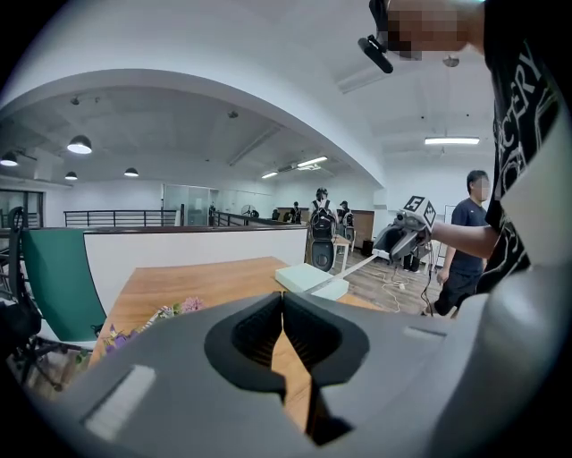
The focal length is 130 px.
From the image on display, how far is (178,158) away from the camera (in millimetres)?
4472

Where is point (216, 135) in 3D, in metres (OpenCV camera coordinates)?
(-2.069, -2.859, 3.497)

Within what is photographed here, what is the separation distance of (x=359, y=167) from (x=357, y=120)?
3.393 ft

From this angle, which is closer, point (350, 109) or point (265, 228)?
point (265, 228)

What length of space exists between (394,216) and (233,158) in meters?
6.438

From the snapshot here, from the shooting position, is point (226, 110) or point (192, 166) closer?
point (226, 110)

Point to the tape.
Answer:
(359, 265)

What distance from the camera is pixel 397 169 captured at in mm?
3342

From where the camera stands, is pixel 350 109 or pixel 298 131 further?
pixel 350 109

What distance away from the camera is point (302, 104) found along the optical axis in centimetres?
122.3

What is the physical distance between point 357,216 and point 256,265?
467.6 centimetres

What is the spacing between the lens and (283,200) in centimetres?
630.3

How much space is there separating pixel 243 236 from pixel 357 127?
293.9 cm

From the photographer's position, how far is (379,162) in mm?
3098

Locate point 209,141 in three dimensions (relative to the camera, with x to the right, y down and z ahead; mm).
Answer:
(-2512, -2918, 3839)

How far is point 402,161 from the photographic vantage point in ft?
10.419

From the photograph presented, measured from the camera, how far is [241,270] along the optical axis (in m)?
0.820

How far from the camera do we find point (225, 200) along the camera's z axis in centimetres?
546.7
